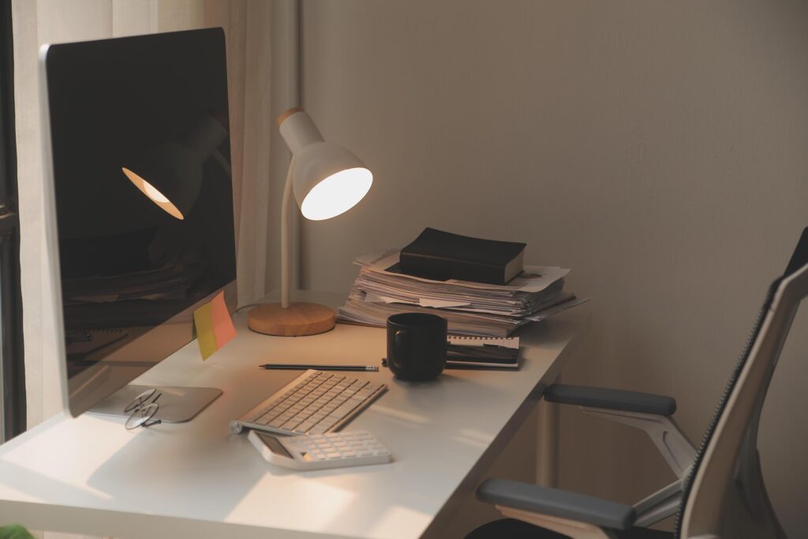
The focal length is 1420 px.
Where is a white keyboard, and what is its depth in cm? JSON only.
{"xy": [311, 404], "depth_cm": 192.4}
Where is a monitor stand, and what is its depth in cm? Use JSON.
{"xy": [168, 402], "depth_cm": 194.6}
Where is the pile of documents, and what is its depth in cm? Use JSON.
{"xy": [455, 298], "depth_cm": 229.0}
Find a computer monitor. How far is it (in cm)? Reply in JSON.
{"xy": [134, 209], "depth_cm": 180.3}
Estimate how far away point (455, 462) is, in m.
1.775
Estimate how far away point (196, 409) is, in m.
1.924
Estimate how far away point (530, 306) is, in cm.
228.0
